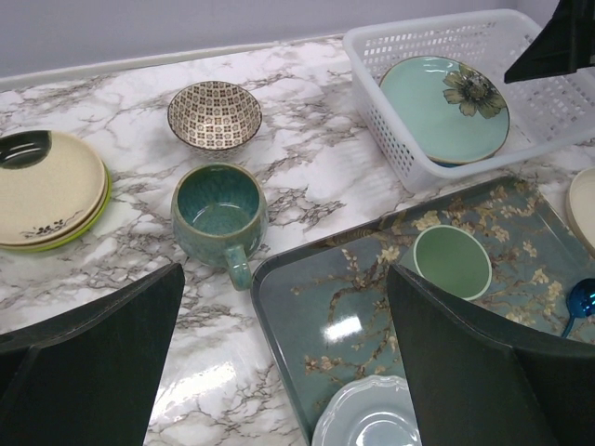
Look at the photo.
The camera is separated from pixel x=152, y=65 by 57.1 cm.
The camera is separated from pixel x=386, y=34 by 52.6 cm.
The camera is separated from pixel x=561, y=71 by 40.9 cm.
